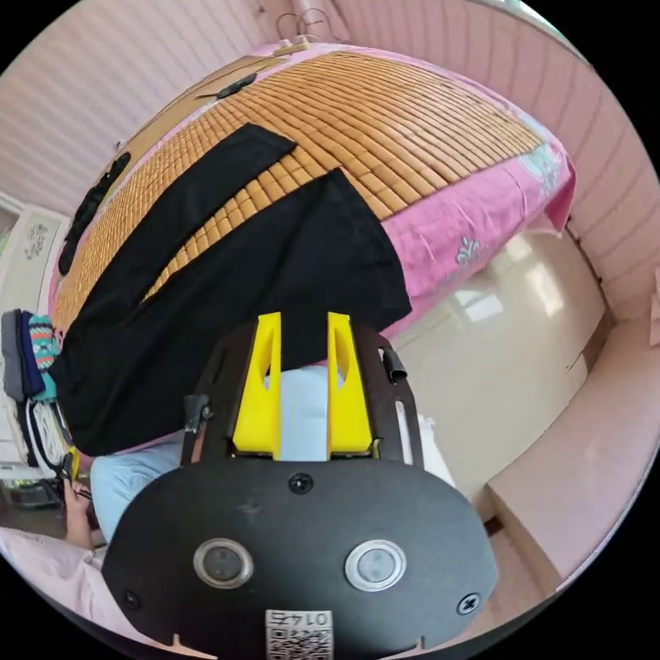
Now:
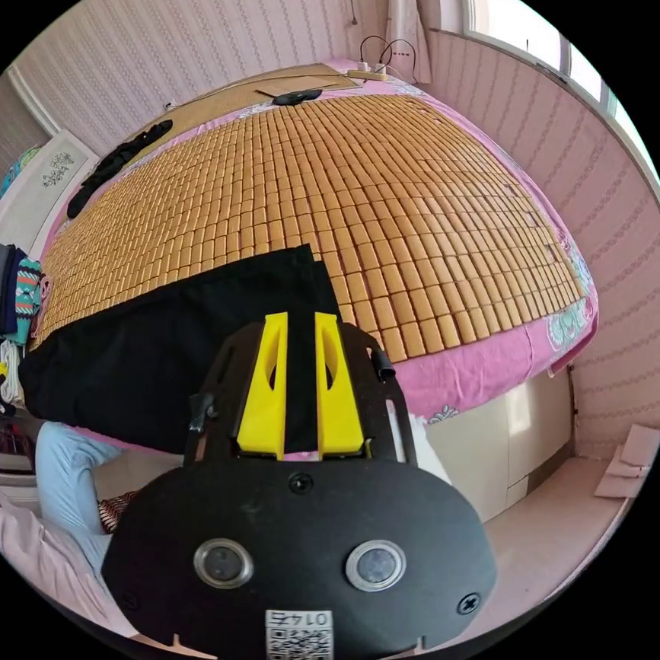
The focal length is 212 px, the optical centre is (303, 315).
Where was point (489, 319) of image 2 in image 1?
[463, 163]
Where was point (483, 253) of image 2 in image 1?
[437, 127]
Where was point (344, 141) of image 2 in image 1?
[291, 97]
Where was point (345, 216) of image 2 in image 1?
[314, 139]
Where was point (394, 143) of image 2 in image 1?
[334, 85]
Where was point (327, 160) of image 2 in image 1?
[282, 114]
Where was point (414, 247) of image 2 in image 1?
[378, 137]
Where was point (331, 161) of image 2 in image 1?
[286, 113]
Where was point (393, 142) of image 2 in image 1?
[333, 85]
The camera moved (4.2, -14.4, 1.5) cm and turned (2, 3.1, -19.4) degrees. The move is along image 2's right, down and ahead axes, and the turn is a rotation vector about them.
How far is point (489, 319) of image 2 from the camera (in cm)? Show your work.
Match in image 1: (463, 163)
Lens distortion: too large to triangulate
Depth by eye ≈ 23.9 cm
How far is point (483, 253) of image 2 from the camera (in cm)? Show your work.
Match in image 1: (437, 127)
Lens distortion: too large to triangulate
Depth by eye ≈ 27.3 cm
